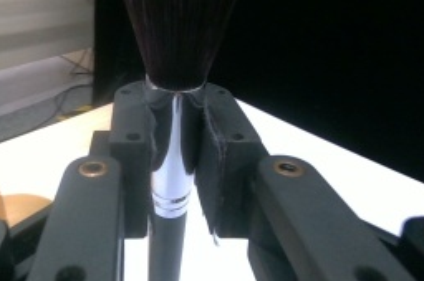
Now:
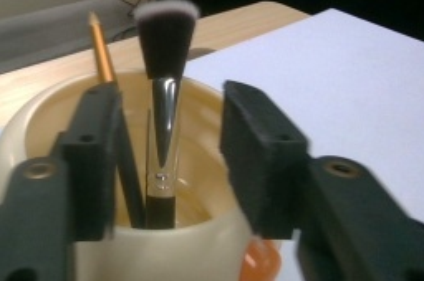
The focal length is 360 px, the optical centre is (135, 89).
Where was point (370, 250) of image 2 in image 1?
on the gripper
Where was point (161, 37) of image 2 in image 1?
moved
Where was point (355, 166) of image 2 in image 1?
on the gripper
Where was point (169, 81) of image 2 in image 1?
moved
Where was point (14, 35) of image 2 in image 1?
out of view
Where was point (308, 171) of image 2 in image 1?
on the gripper
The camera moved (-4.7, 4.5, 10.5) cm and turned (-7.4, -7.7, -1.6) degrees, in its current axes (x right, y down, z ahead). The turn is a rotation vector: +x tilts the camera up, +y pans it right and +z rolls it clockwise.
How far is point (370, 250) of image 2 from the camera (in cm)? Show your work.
Match in image 1: it moves with the camera, so can't triangulate
Depth by eye ≈ 4.8 cm
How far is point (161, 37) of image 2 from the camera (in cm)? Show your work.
Match in image 1: it moved, so can't triangulate
Depth by eye ≈ 13.4 cm
